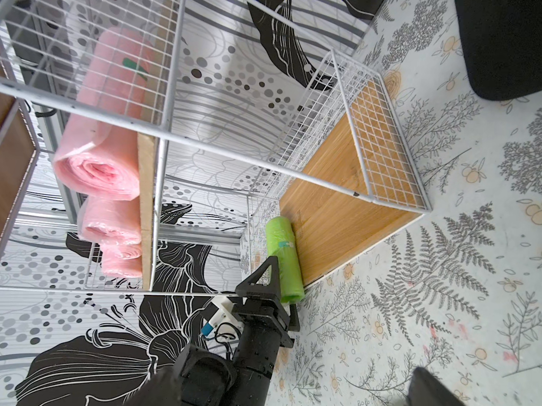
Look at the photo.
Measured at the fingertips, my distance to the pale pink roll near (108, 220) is 0.213 m.
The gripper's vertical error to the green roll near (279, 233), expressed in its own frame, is 0.119 m down.
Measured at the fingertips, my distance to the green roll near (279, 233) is 0.368 m.
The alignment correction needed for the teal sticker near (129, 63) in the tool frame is 0.131 m to the left and 0.107 m up.
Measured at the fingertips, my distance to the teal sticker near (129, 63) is 0.244 m.
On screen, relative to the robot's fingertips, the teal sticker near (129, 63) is higher.
